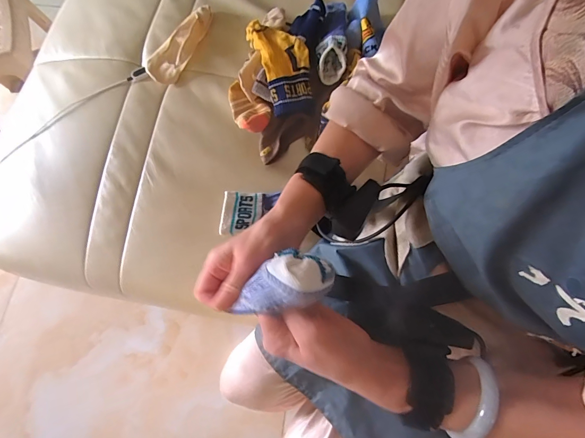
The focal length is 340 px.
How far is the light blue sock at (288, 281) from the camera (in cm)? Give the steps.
Edge pixels: (235, 301), (334, 281)
True size ≈ 8.4 cm
Apparent size = √((334 - 235)² + (301 - 281)²) = 101 px
Depth = focal length × true size / apparent size = 340 × 8.4 / 101 = 28.3 cm
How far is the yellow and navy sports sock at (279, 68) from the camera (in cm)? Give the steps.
Edge pixels: (255, 20), (290, 114)
True size ≈ 15.5 cm
Apparent size = √((290 - 255)² + (114 - 20)²) = 100 px
Depth = focal length × true size / apparent size = 340 × 15.5 / 100 = 52.7 cm
